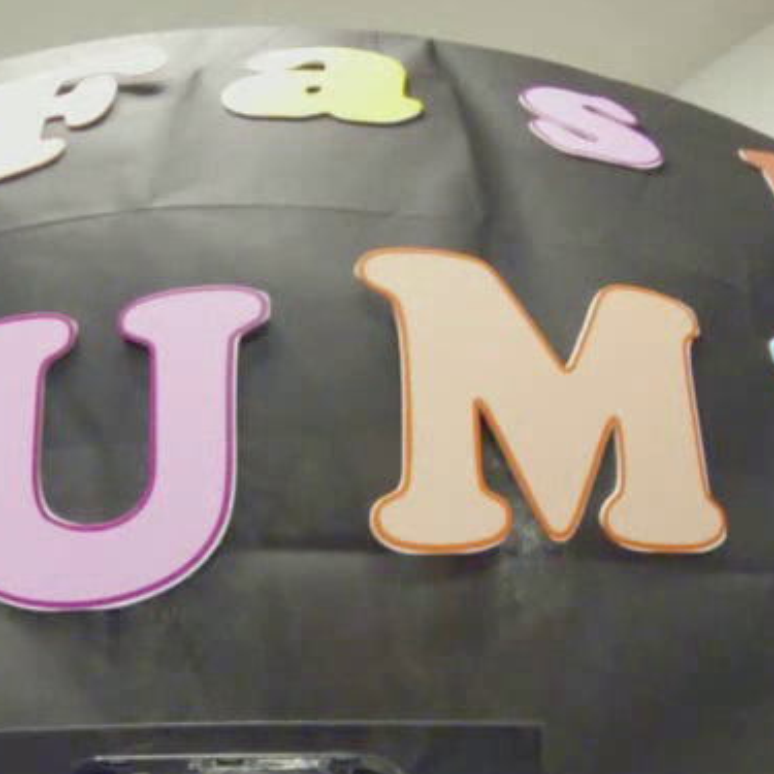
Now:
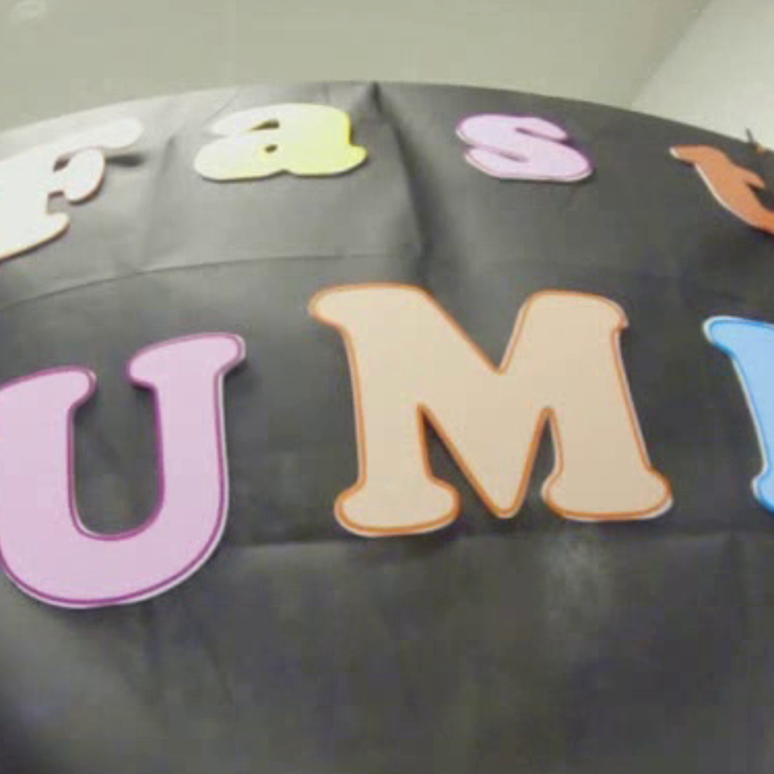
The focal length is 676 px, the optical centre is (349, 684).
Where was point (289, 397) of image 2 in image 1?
[318, 371]
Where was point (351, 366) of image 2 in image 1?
[401, 344]
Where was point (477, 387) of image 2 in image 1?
[541, 384]
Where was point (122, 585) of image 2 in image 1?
[97, 586]
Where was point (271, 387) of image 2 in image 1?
[296, 357]
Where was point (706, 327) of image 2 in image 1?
[772, 345]
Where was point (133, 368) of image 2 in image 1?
[127, 320]
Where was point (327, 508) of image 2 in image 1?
[357, 514]
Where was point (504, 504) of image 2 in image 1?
[560, 526]
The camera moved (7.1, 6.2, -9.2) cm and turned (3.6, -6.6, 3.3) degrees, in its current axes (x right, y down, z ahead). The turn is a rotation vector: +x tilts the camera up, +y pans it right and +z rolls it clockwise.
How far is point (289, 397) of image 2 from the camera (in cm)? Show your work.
Same point in image 1: (318, 371)
Lens distortion: too large to triangulate
Depth by eye ≈ 56.4 cm
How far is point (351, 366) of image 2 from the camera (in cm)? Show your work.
Same point in image 1: (401, 344)
Lens distortion: too large to triangulate
Depth by eye ≈ 54.9 cm
